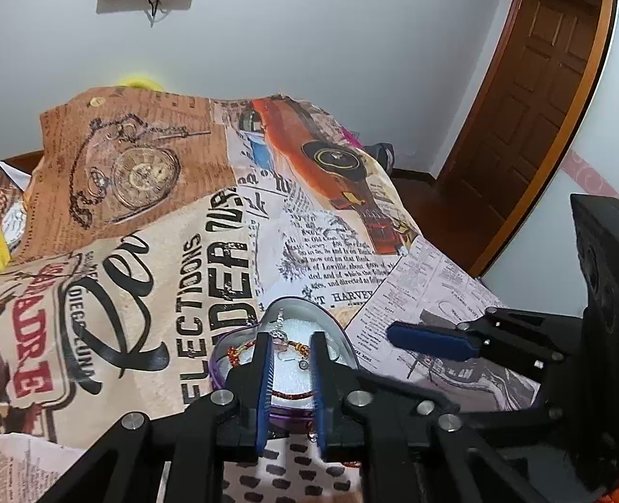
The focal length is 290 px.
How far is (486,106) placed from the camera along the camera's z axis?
159.3cm

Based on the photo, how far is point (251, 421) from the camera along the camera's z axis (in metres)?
0.069

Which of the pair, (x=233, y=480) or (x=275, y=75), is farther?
(x=275, y=75)

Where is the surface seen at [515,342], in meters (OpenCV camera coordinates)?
(0.113, 0.047, 0.126)

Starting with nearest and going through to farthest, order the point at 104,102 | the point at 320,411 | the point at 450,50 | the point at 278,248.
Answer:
1. the point at 320,411
2. the point at 278,248
3. the point at 104,102
4. the point at 450,50

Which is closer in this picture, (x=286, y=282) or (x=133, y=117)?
(x=286, y=282)

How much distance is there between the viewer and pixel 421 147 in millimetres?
1986

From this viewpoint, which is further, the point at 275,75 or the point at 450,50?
the point at 450,50

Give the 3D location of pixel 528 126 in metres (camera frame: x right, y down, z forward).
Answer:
(1.376, -0.801, 1.335)

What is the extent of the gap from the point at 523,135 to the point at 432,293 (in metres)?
1.804

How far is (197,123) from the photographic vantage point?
0.522m

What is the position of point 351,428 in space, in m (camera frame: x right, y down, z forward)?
(0.012, 0.047, 0.068)

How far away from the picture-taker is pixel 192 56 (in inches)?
39.86

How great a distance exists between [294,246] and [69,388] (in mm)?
258

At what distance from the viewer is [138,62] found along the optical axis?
2.995 feet

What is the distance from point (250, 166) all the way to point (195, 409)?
18.61 inches

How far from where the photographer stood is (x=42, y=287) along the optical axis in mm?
187

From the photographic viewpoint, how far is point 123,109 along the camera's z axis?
433 mm

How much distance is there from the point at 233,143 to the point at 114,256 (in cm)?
34.7

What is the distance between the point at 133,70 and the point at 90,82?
20.7 cm

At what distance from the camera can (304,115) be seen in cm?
70.8

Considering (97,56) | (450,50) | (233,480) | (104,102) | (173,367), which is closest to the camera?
(233,480)

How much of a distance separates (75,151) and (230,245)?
39.2 cm
